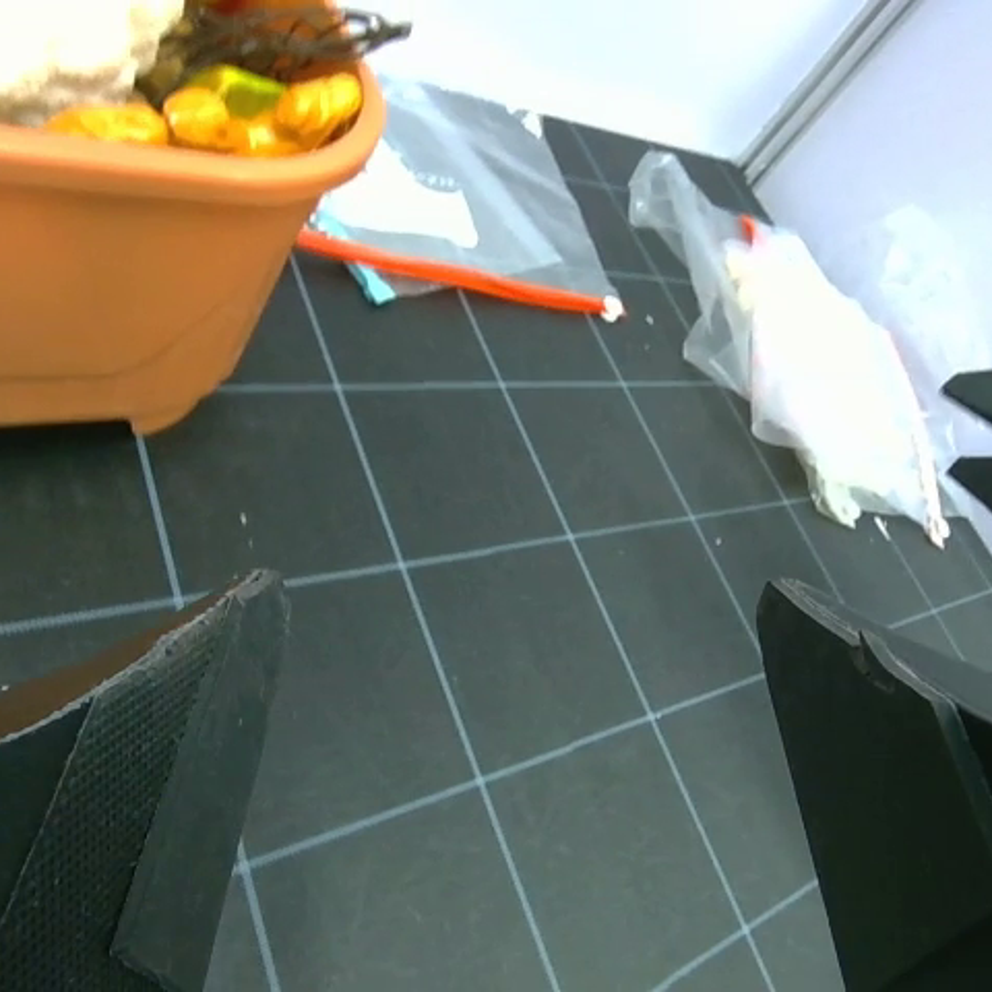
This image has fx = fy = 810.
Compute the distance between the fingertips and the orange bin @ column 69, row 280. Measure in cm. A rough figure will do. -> 19cm
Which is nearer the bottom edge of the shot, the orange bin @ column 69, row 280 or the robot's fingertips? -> the robot's fingertips
